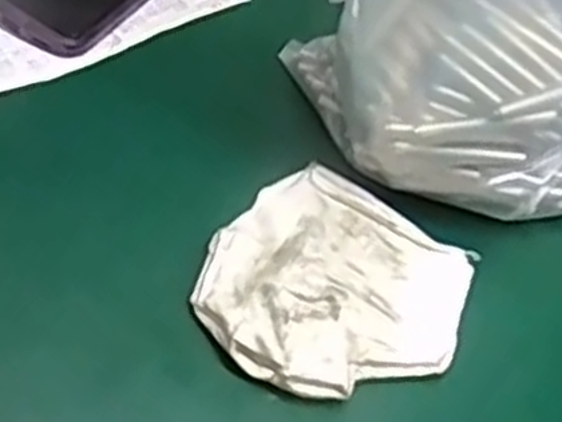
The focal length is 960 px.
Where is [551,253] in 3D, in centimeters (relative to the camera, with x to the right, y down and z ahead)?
(12.6, 1.9, 47.5)

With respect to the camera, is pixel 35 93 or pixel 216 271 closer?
pixel 216 271

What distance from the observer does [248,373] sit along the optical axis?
393 millimetres

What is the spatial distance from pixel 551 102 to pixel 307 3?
191mm

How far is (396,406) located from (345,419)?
0.075ft

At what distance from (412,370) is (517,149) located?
4.20 inches

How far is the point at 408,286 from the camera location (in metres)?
0.44

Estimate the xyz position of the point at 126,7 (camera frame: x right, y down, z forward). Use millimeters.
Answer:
(-88, -116, 538)

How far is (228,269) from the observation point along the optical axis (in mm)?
416

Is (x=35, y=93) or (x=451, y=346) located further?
(x=35, y=93)

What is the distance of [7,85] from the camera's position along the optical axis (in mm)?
482

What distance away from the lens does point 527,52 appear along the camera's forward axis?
439 mm

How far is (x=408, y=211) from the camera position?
46.5 cm

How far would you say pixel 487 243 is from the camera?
46.8 centimetres

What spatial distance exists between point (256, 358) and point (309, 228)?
75 mm

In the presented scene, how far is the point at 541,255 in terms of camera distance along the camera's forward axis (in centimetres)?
47.2

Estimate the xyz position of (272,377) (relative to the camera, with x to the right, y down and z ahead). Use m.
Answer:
(-0.004, 0.066, 0.389)

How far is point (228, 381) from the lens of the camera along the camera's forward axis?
0.40 meters

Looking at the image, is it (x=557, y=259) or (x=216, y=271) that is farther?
(x=557, y=259)

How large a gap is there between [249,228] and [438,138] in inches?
3.63

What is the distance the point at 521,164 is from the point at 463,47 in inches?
2.25
